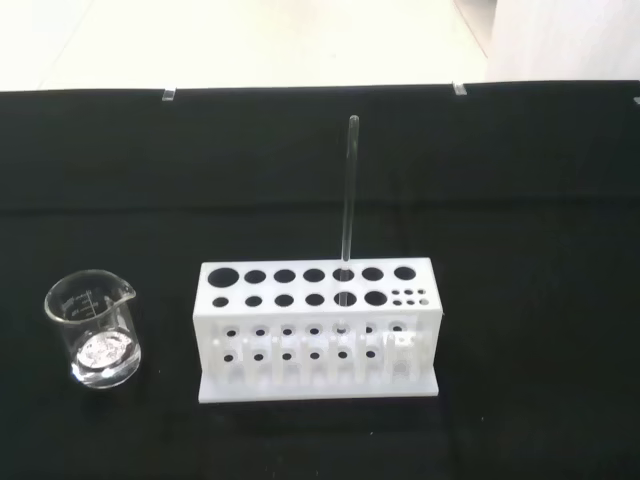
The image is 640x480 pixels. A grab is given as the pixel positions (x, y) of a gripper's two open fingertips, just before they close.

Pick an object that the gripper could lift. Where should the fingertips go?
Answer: [[45, 333], [143, 299]]

